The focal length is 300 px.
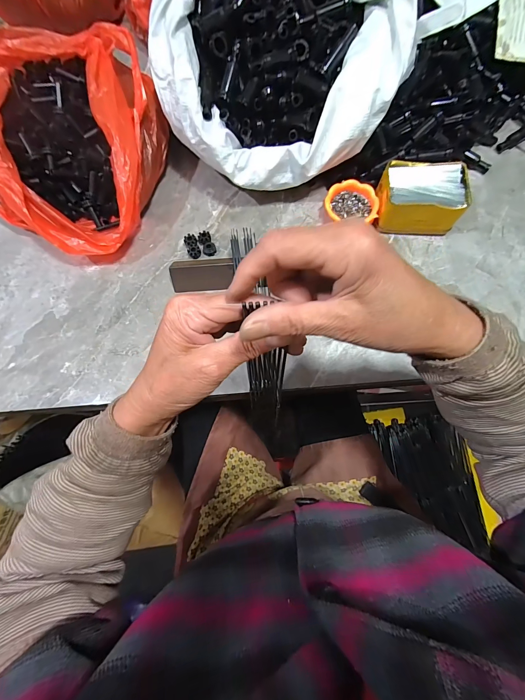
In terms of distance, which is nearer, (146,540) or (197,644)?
(197,644)

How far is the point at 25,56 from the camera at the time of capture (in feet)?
1.411

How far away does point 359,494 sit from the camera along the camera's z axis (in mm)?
504

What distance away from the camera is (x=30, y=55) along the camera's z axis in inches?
16.90

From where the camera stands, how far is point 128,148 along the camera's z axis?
0.404m

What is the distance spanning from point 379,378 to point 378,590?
230 millimetres

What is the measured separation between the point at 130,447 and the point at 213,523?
12.35 inches

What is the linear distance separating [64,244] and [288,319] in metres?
0.401

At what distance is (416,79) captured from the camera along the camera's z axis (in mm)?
479

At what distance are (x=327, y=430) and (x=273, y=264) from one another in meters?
0.470

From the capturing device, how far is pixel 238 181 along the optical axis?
1.409 ft

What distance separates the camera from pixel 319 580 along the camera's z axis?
23.4 cm

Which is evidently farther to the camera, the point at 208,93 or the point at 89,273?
the point at 89,273

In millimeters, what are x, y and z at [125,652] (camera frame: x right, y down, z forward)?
(-82, 181, 180)

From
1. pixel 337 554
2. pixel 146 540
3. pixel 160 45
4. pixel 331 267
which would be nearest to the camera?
pixel 331 267

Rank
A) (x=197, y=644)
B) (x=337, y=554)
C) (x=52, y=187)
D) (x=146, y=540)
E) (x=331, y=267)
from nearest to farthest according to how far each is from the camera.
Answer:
1. (x=331, y=267)
2. (x=197, y=644)
3. (x=337, y=554)
4. (x=52, y=187)
5. (x=146, y=540)

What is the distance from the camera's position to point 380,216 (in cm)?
44.3

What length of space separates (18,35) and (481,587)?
31.13 inches

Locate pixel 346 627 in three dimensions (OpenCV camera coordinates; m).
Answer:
(0.051, 0.171, 0.184)

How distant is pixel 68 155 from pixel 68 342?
0.279m

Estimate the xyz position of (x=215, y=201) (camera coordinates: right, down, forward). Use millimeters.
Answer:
(-77, -240, 485)

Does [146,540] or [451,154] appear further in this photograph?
[146,540]

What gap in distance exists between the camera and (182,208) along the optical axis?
0.482 meters
